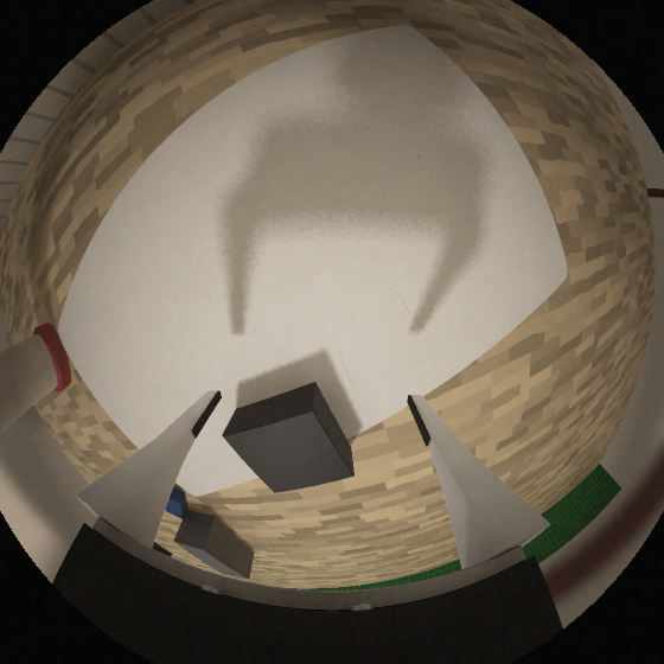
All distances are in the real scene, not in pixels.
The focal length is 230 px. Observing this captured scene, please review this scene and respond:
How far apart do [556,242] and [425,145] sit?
5.54 inches

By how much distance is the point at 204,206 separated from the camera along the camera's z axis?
11.8 cm

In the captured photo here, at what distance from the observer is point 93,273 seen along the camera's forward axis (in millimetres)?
124

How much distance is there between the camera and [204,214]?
0.119 meters

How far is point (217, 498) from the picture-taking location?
208 mm

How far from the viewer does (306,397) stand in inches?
5.49

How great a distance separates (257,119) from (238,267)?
0.332 ft

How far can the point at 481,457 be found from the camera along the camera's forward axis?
0.636 ft

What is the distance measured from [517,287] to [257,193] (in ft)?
0.630

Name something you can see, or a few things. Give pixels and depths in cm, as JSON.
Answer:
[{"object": "block", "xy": [177, 503], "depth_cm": 19.1}, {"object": "box", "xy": [291, 440], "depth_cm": 13.2}]

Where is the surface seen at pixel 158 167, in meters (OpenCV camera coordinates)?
(-0.123, -0.116, 0.104)

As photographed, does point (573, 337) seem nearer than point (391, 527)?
Yes

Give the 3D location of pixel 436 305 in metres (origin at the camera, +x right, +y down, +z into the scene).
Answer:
(0.068, -0.017, 0.141)

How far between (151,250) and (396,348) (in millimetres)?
184

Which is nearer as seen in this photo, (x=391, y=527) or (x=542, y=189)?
(x=542, y=189)

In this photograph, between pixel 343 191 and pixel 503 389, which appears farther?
pixel 503 389

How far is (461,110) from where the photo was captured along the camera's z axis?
3.75 inches

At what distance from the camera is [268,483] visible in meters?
0.147
